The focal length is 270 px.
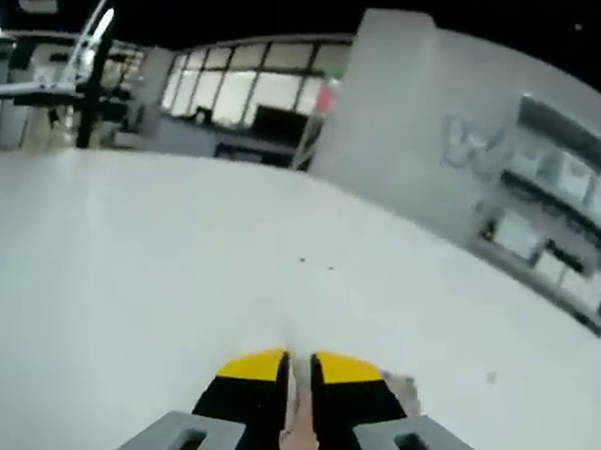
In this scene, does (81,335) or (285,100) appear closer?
(81,335)

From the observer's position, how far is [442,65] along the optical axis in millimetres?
1951

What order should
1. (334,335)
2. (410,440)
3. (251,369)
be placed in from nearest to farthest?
(410,440) < (251,369) < (334,335)

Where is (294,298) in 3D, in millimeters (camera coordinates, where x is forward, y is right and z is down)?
(217, -5, 62)

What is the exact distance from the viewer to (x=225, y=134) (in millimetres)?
1966

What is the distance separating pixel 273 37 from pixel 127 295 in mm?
4589

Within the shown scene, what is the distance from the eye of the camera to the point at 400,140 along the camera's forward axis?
227.4 centimetres

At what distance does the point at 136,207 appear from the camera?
26.9 centimetres

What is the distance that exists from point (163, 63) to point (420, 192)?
5412 mm

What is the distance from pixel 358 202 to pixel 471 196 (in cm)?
182.0

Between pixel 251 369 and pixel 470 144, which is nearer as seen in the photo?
pixel 251 369

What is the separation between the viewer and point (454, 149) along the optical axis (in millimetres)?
2049

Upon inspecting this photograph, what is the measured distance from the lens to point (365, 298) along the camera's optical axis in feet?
0.836

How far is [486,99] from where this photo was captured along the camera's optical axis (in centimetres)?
179.9

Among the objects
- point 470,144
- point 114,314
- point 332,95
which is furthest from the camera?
point 332,95

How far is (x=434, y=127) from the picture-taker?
6.908 ft

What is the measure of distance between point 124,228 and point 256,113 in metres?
3.667

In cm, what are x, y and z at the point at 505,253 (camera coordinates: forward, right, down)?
(148.4, 145.2, 19.4)

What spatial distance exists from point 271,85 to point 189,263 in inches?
162.67

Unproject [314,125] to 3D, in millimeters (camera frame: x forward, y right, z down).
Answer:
(2504, 141, -974)

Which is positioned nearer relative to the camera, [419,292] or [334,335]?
[334,335]

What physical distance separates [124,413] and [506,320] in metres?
0.468

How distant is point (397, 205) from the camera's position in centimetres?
236.0
